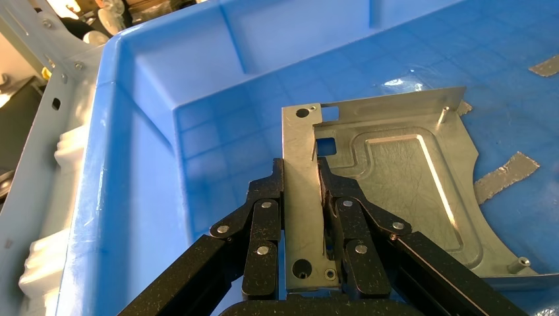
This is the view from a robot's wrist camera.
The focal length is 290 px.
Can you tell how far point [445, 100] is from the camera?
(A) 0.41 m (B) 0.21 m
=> (B)
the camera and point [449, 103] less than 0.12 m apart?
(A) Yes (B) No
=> (B)
